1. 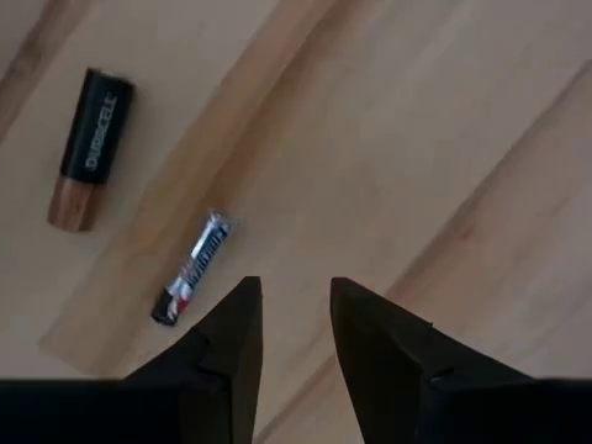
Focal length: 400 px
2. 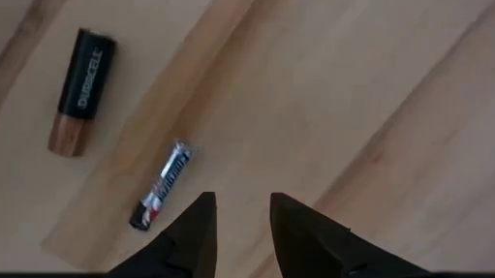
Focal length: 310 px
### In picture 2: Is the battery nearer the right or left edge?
left

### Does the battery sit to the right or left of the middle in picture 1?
left

